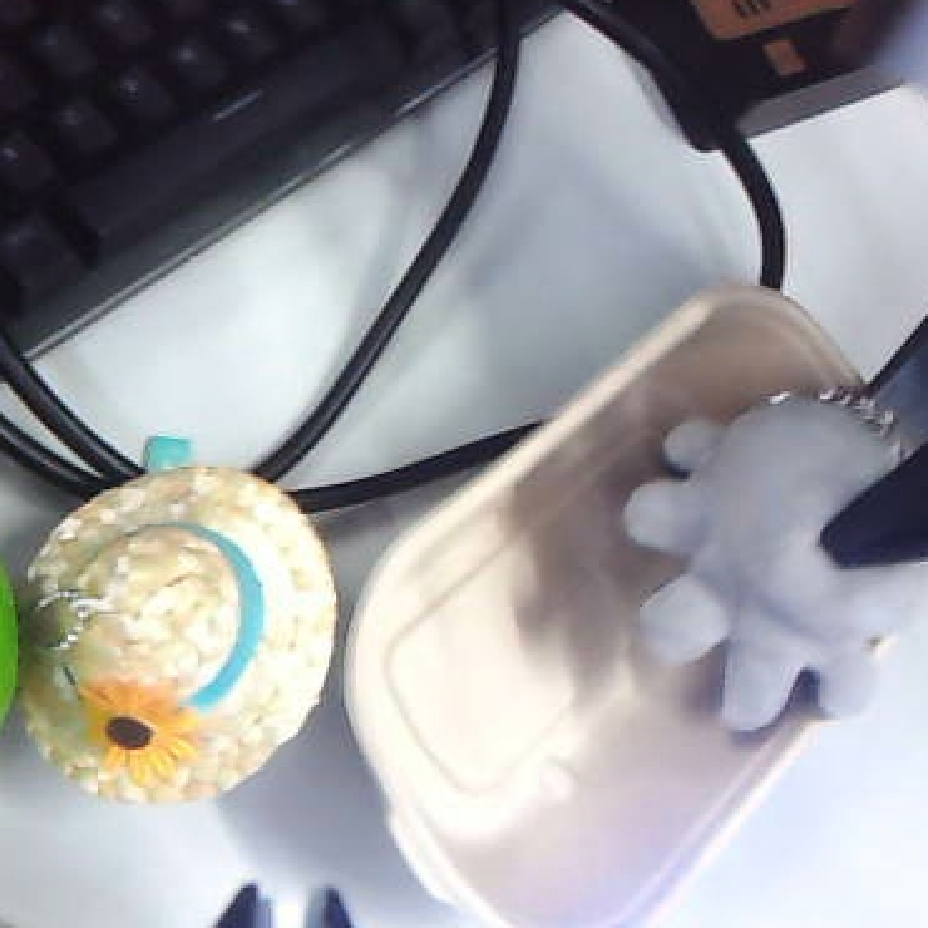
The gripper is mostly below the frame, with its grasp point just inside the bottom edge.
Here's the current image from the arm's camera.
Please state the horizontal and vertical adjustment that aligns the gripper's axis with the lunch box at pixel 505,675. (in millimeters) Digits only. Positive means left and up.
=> (-37, -127)
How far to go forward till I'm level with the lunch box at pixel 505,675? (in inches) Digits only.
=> 7.1
